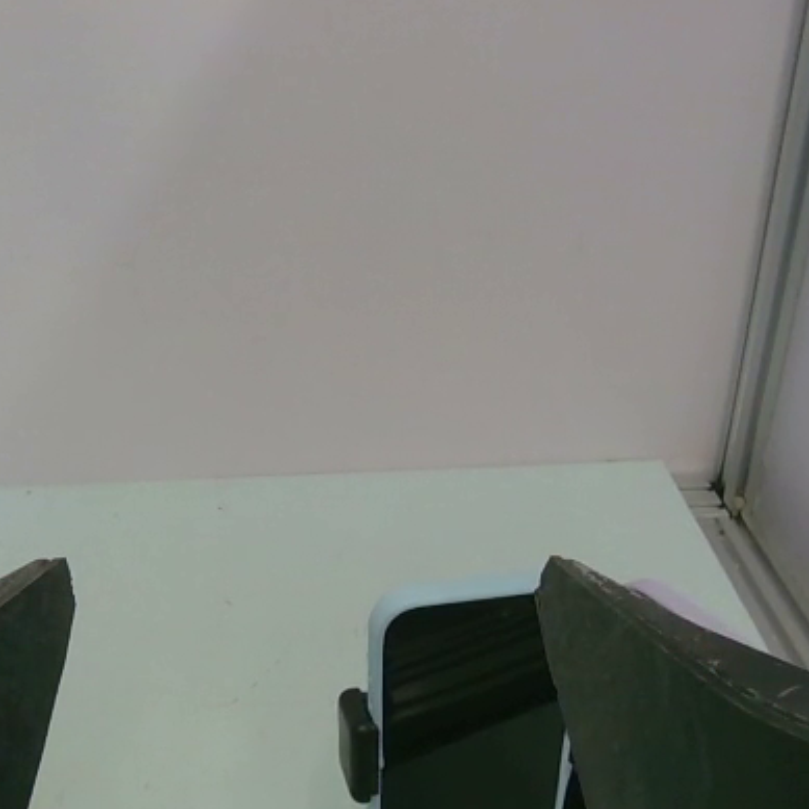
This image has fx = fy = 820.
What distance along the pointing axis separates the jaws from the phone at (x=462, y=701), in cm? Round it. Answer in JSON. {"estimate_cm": 3}
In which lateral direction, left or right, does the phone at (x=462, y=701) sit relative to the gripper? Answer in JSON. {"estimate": "right"}
